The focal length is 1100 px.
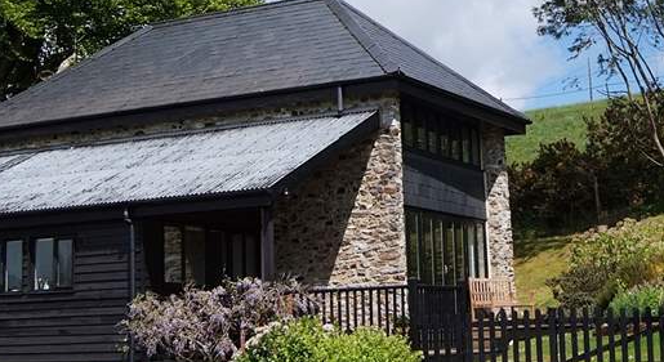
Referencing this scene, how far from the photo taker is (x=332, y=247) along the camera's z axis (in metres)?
20.3

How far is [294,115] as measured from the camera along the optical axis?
830 inches

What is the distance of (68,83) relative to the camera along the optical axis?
25197 millimetres

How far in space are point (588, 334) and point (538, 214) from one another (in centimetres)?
1955

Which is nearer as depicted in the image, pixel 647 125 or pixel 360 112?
pixel 360 112

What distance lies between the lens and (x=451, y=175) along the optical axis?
22.5 metres

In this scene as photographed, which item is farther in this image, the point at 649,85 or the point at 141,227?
the point at 649,85

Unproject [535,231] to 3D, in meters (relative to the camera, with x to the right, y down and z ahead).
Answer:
(6.53, 1.62, 34.83)

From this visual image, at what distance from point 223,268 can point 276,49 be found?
4.82 metres

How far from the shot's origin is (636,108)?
112 ft

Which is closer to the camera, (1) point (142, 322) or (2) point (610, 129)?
(1) point (142, 322)

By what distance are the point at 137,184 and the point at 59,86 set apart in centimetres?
681

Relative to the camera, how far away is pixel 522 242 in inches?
1340

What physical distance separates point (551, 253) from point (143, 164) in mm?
15182

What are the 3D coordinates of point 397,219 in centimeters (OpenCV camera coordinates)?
(119, 69, 1973)

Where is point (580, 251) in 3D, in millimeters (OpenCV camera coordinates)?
(5604, 1604, 24411)

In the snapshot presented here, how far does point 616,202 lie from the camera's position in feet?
111

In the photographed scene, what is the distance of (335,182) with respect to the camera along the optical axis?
20457 mm

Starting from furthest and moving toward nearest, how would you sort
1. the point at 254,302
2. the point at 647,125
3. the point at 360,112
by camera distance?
the point at 647,125
the point at 360,112
the point at 254,302

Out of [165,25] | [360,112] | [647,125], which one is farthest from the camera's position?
[647,125]

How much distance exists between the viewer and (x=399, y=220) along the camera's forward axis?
64.7 ft

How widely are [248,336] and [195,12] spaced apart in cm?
1619

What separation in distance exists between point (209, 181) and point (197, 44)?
7.30 m
